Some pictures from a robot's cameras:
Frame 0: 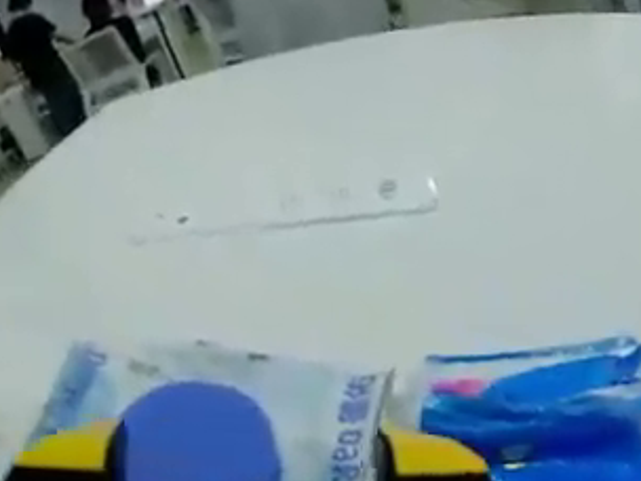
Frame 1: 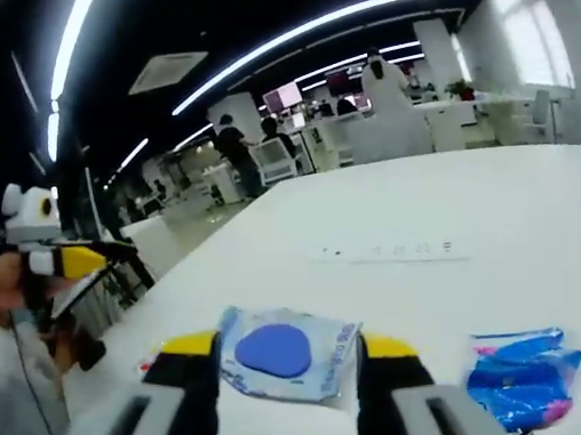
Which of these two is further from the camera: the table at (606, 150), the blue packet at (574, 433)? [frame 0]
The table.
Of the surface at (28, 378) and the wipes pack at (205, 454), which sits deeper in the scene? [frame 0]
The surface at (28, 378).
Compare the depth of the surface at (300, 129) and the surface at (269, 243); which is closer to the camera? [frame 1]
The surface at (269, 243).
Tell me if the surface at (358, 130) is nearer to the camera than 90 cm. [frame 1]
No.
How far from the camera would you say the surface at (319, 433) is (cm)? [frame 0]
Around 20.4 cm.
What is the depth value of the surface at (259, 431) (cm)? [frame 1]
Around 17.5 cm.
